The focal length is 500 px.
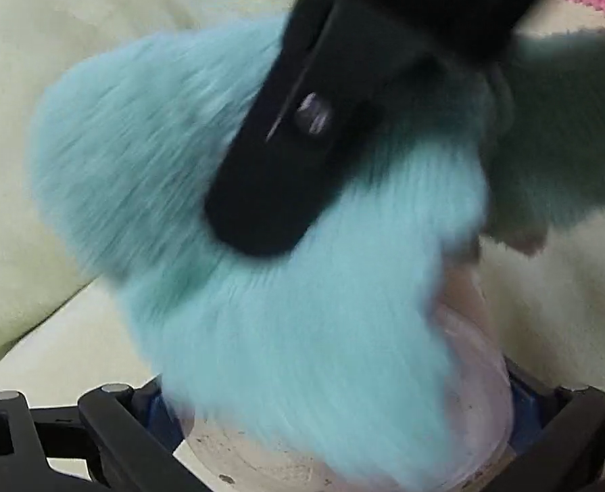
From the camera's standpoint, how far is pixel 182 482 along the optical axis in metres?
0.07

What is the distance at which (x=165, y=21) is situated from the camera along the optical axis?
0.45 meters

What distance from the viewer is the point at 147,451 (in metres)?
0.08

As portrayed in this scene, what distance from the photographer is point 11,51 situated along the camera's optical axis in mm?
469

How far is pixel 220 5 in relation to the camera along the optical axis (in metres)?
0.45

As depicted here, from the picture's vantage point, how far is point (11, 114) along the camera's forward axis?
1.632 ft

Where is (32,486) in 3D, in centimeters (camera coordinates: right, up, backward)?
(-4.2, -3.6, -6.2)

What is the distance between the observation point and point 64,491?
0.204 ft

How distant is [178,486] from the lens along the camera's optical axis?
0.222 ft

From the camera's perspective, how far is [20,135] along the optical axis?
0.51 metres
